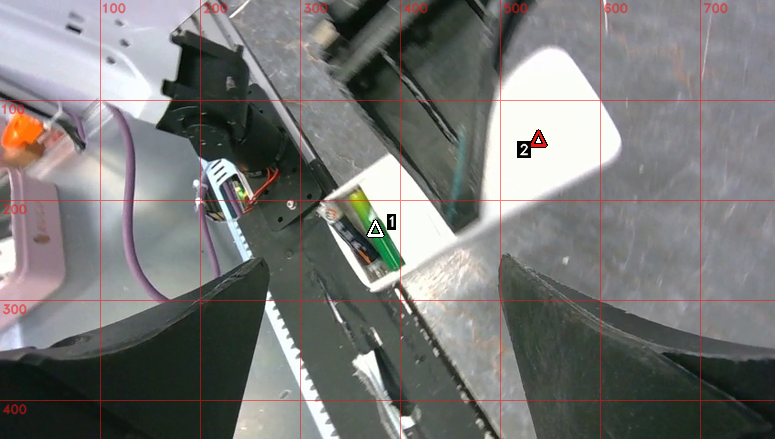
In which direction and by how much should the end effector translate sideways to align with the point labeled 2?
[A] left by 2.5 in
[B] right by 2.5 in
[B]
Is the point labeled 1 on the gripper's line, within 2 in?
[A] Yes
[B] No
[A]
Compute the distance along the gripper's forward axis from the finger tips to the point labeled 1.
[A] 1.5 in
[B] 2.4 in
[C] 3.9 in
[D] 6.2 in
[A]
